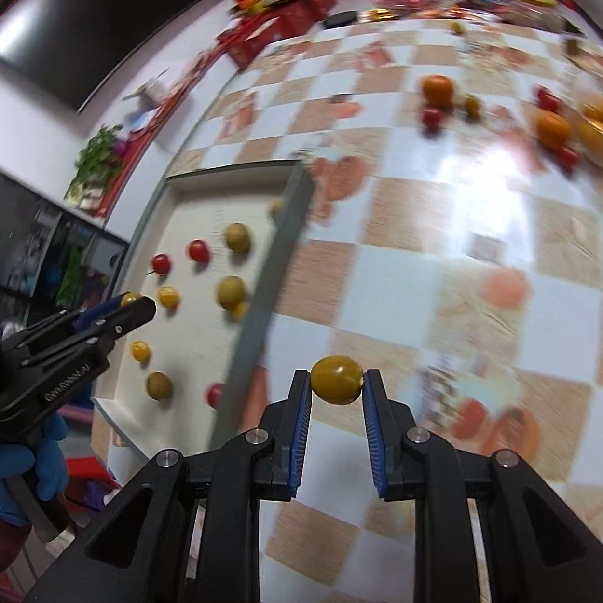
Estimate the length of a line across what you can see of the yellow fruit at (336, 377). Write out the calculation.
Physical size ≈ 2.0 cm
Opposite edges: (336, 355), (336, 404)
Size in pixels = 404 − 355 = 49 px
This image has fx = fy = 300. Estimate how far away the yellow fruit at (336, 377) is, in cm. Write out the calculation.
Depth = focal length × physical size / size in pixels = 300 × 2.0 / 49 = 12.2 cm
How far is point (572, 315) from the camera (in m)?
0.151
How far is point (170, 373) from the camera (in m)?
0.255
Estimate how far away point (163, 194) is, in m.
0.308
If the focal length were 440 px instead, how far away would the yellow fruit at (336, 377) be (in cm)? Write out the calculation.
Depth = focal length × physical size / size in pixels = 440 × 2.0 / 49 = 18.0 cm
